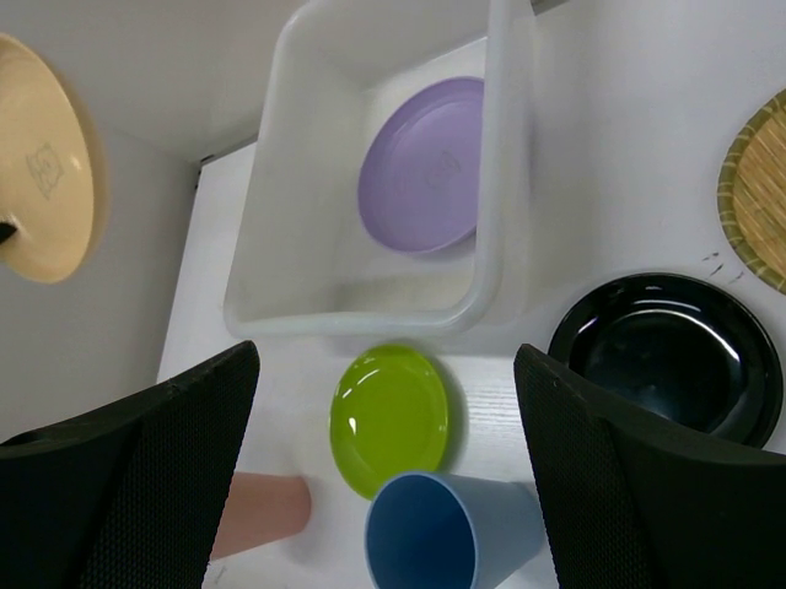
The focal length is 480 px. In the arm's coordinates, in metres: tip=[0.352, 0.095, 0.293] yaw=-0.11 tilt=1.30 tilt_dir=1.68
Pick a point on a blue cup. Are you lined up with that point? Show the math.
Blue cup: at (440, 530)
Spot straight below the gripper: (634, 420)
Error right in the image ≈ -0.130 m
Error up in the image ≈ -0.078 m
Image right, in the arm's axes = (cos(yaw), sin(yaw)) = (cos(-0.11), sin(-0.11)) = (0.994, -0.110)
Image up, in the arm's axes = (-sin(yaw), cos(yaw)) = (0.110, 0.994)
Move = error right × image right + error up × image up = -0.130 × (0.994, -0.110) + (-0.078) × (0.110, 0.994) = (-0.138, -0.063) m
Goal = tip + move = (0.352, 0.095) + (-0.138, -0.063) = (0.214, 0.032) m
Distance to move = √((-0.138)² + (-0.063)²) = 0.152 m
Lined up (within 0.02 m)? 0.152 ≥ 0.02, so no
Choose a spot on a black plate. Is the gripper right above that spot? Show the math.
Black plate: at (665, 340)
Spot straight below the gripper: (634, 420)
Error right in the image ≈ 0.031 m
Error up in the image ≈ 0.053 m
Image right, in the arm's axes = (cos(yaw), sin(yaw)) = (cos(-0.11), sin(-0.11)) = (0.994, -0.110)
Image up, in the arm's axes = (-sin(yaw), cos(yaw)) = (0.110, 0.994)
Move = error right × image right + error up × image up = 0.031 × (0.994, -0.110) + 0.053 × (0.110, 0.994) = (0.037, 0.049) m
Goal = tip + move = (0.352, 0.095) + (0.037, 0.049) = (0.389, 0.144) m
Distance to move = √(0.037² + 0.049²) = 0.061 m
Lined up (within 0.02 m)? 0.061 ≥ 0.02, so no
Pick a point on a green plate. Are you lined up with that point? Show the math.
Green plate: at (388, 411)
Spot straight below the gripper: (634, 420)
Error right in the image ≈ -0.227 m
Error up in the image ≈ 0.020 m
Image right, in the arm's axes = (cos(yaw), sin(yaw)) = (cos(-0.11), sin(-0.11)) = (0.994, -0.110)
Image up, in the arm's axes = (-sin(yaw), cos(yaw)) = (0.110, 0.994)
Move = error right × image right + error up × image up = -0.227 × (0.994, -0.110) + 0.020 × (0.110, 0.994) = (-0.223, 0.045) m
Goal = tip + move = (0.352, 0.095) + (-0.223, 0.045) = (0.129, 0.140) m
Distance to move = √((-0.223)² + 0.045²) = 0.227 m
Lined up (within 0.02 m)? 0.227 ≥ 0.02, so no
